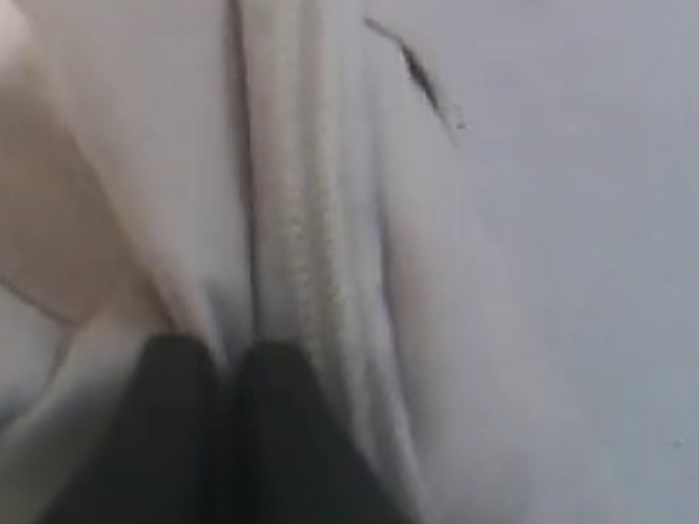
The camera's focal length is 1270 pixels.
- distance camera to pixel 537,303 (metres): 0.258
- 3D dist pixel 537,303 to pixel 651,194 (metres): 0.031
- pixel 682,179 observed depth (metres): 0.258
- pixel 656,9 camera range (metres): 0.254
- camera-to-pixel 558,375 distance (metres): 0.259
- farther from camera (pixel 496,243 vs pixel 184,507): pixel 496,243
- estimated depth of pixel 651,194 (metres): 0.257
